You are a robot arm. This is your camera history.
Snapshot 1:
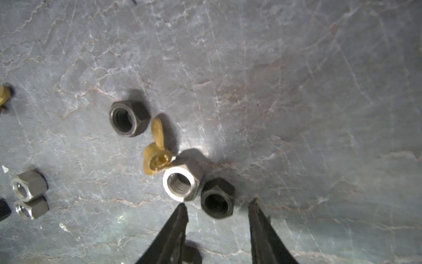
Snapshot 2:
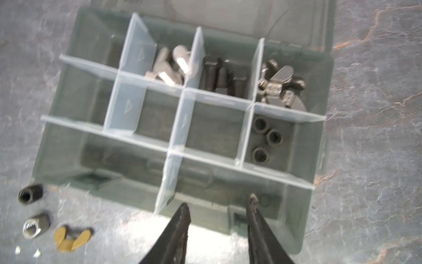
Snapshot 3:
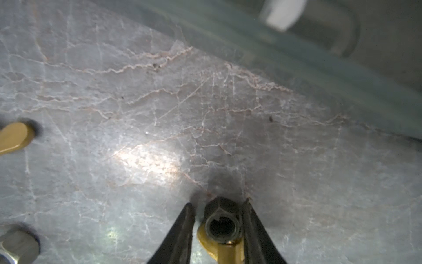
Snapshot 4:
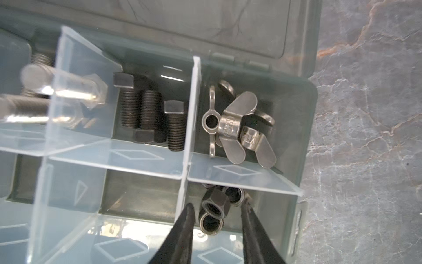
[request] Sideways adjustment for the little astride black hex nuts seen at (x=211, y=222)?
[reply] left 0.3 cm
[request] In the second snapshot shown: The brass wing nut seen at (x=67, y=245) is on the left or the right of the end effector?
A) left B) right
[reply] A)
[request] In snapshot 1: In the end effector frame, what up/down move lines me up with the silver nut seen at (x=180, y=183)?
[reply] up 0.6 cm
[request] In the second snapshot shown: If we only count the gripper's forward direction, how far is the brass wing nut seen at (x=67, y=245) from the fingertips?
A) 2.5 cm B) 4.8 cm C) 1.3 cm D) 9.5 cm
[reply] B)
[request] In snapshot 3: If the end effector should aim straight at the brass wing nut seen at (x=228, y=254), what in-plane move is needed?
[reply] right 0.8 cm and down 1.4 cm
